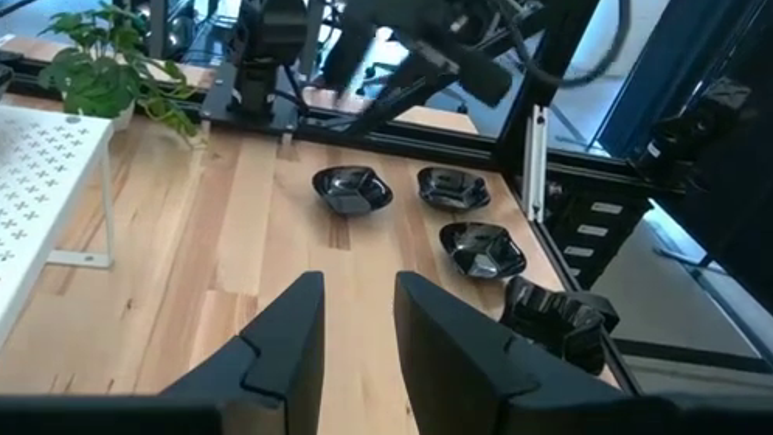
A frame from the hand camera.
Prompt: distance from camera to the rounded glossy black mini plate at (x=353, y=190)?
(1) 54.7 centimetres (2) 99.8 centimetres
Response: 1

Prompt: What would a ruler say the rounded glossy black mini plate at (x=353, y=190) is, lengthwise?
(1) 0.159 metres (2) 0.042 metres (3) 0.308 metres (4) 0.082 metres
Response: 4

